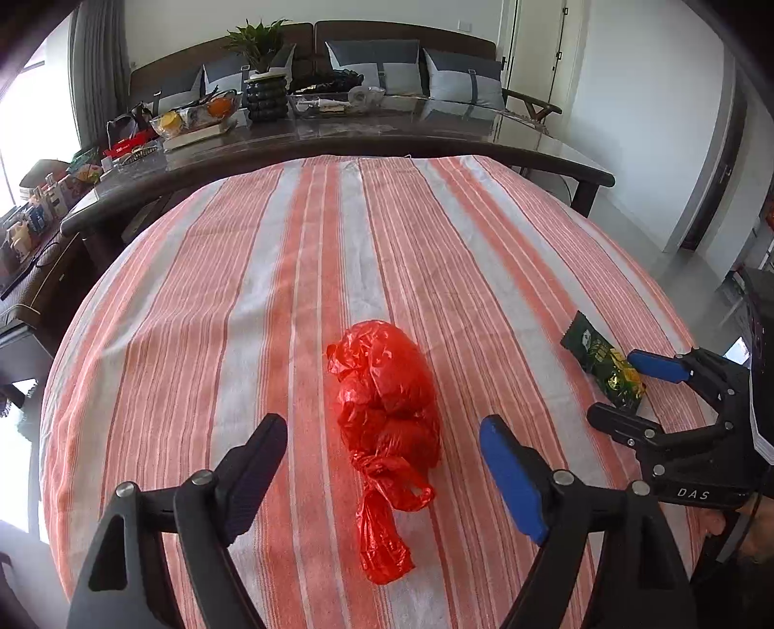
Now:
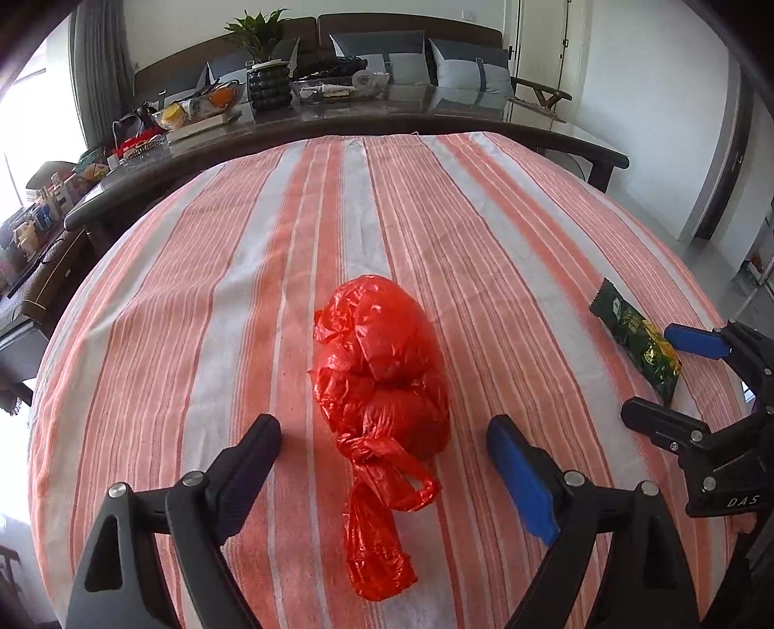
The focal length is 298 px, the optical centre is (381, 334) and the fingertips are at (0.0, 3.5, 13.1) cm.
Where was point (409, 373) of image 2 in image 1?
[412, 407]
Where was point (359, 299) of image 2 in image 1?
[371, 342]
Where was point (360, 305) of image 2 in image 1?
[372, 348]
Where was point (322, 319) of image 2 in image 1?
[336, 354]
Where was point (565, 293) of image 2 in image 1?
[542, 326]
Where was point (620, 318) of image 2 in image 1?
[589, 348]
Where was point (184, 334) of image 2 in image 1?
[201, 360]
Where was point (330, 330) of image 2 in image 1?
[345, 365]
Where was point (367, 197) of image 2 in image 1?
[364, 227]
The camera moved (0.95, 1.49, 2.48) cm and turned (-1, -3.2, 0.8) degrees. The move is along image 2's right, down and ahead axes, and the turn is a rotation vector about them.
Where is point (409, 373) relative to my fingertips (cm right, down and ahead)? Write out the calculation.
Match in image 1: (412, 407)
Lens distortion: too large to triangulate
Depth ≈ 9.5 cm
Right of the camera = (x - centre x) · depth / focal length = (409 - 381) · 9.5 / 298 = 0.9 cm
Down from the camera = (y - centre y) · depth / focal length = (373 - 334) · 9.5 / 298 = 1.2 cm
From the fingertips = (right, down, depth) - fingertips = (0.9, 1.2, 9.5) - (0.0, 3.5, 13.1) = (0.9, -2.3, -3.6) cm
Between the fingers? no
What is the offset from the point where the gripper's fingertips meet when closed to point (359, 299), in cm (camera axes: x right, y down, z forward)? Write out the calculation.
Match in image 1: (371, 342)
Lens distortion: small
Without the rotation = (371, 342) rotated by (1, 3.2, -0.8) degrees = (388, 337)
Parallax in y = 337 - 299 = 38 px
Pixels from centre = 337 - 334 = 3 px
Depth = (focal length · move down - pixels from centre · move ahead) / parallax = (298 · 1.49 - 3 · 2.48) / 38 = (444.02 - 7.44) / 38 = 436.58 / 38 = 11.5 cm
Right of the camera = (x - centre x) · depth / focal length = (359 - 381) · 11.5 / 298 = -0.8 cm
Down from the camera = (y - centre y) · depth / focal length = (299 - 334) · 11.5 / 298 = -1.4 cm
From the fingertips = (right, down, depth) - fingertips = (-0.8, -1.4, 11.5) - (0.0, 3.5, 13.1) = (-0.8, -4.9, -1.6) cm
Between the fingers? no
